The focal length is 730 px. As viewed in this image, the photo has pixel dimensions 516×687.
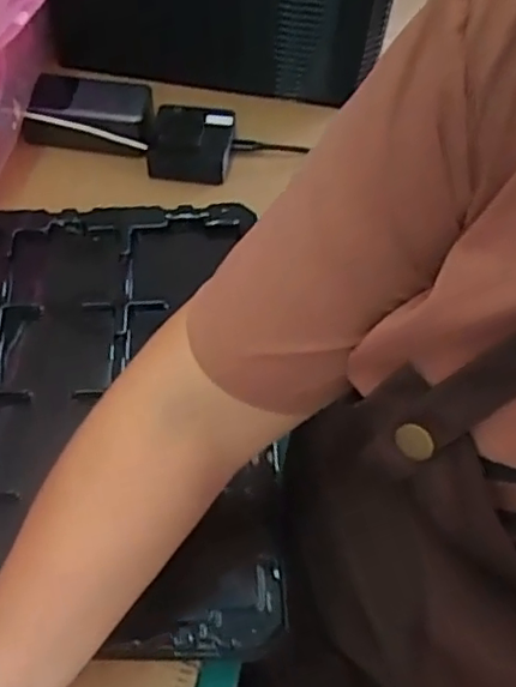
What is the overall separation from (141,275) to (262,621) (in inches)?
13.08

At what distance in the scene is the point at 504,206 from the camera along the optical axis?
0.263 meters

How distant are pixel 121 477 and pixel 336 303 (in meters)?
0.143

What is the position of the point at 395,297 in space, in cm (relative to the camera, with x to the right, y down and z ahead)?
(5.6, -1.9, 31.7)

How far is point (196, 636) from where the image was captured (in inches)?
18.34

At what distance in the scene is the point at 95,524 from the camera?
1.207ft

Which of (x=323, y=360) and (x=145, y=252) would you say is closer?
(x=323, y=360)

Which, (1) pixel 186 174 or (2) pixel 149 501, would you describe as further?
(1) pixel 186 174

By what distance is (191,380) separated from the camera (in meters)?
0.376

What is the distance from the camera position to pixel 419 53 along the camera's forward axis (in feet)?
0.894

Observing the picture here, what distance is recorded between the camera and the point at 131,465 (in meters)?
0.371

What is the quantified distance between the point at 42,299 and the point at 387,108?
423mm

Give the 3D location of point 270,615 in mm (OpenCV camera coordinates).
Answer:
(6, 178, 476)

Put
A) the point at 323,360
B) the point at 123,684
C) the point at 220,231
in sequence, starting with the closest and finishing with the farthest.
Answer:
the point at 323,360
the point at 123,684
the point at 220,231

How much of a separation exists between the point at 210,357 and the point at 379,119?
5.43 inches

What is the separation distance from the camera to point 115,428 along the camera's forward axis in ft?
1.219

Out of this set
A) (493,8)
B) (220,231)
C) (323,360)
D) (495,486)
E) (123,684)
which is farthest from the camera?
(220,231)

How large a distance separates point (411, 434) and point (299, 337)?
65 mm

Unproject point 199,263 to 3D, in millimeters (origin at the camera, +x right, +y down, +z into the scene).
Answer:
(-57, -75, 676)

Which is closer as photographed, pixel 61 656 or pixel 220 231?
pixel 61 656

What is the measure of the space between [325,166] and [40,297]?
38.6 cm

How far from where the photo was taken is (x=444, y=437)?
307 mm

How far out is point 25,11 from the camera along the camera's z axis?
59.9cm
